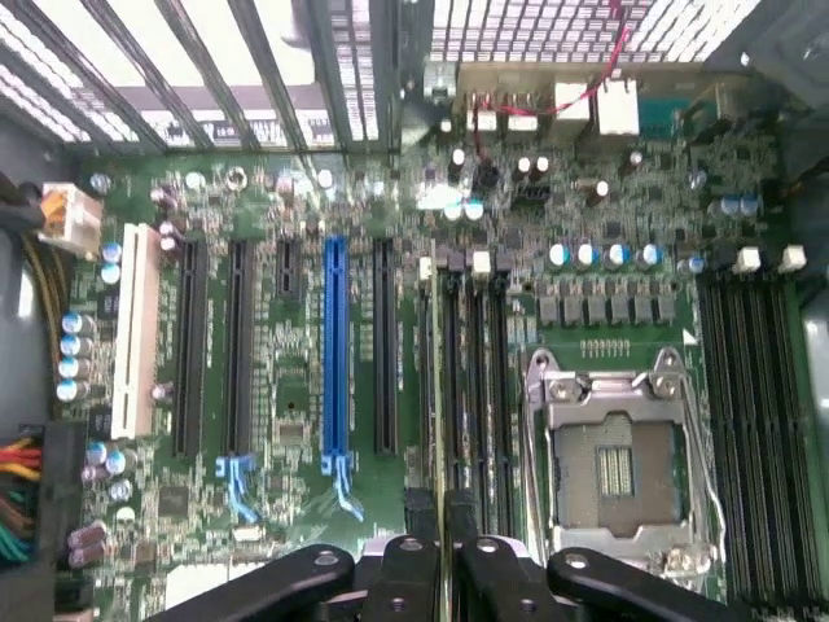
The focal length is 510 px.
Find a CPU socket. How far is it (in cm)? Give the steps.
Pixel: (613, 460)
Edge pixels: (535, 469), (707, 467)
Size in the image = sqrt((707 - 535)**2 + (469 - 467)**2) = 172 px
Real size ~ 7.2 cm
Distance from the camera = focal length * real size / size in the image = 510 * 7.2 / 172 = 21.3 cm
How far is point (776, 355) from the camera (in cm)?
22.1
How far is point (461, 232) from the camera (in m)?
0.23
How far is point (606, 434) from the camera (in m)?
0.21
